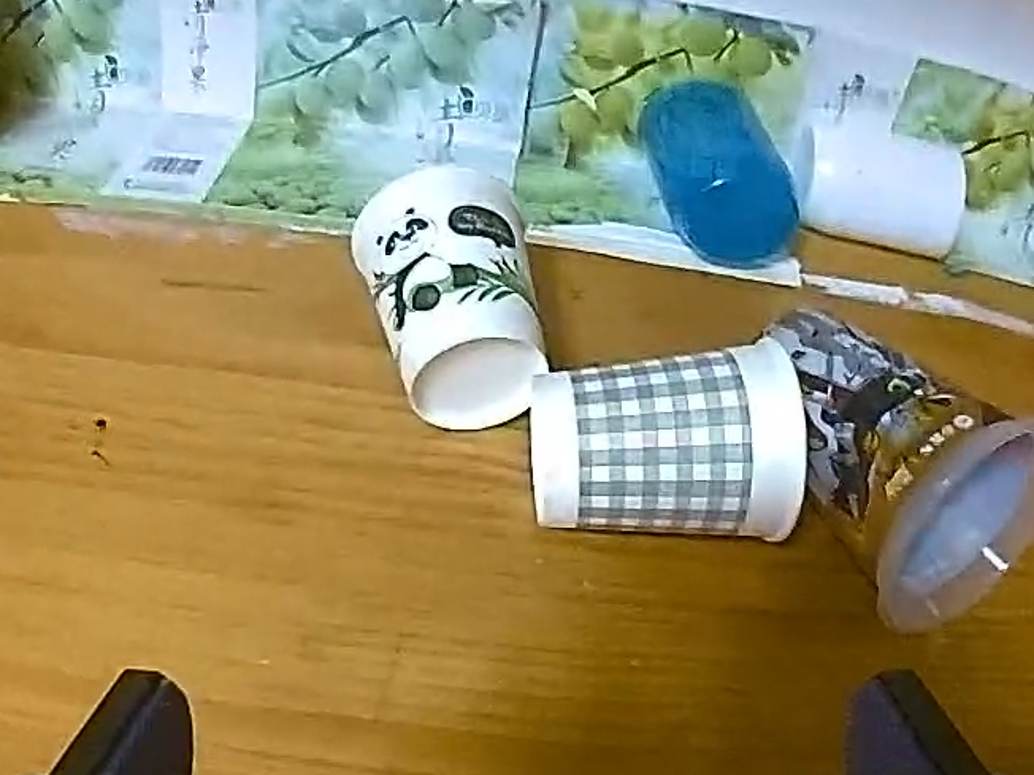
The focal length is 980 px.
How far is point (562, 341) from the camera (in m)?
0.43
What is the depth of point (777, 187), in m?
0.47
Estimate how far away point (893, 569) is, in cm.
29.9
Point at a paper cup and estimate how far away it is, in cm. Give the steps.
Pixel: (441, 260)
Edges: (412, 173), (508, 418)
Size in pixels = sqrt((508 - 412)^2 + (418 - 173)^2) = 263 px
Real size: about 10.5 cm
Depth = focal length * real size / size in pixels = 980 * 10.5 / 263 = 39.1 cm
